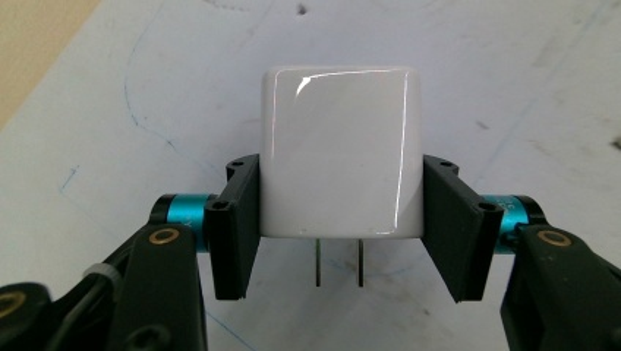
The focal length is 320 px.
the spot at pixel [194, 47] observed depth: 16cm
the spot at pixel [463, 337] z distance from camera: 13cm
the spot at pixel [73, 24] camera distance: 16cm
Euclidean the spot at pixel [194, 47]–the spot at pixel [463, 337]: 18cm
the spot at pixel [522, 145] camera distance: 14cm
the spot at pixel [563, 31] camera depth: 14cm
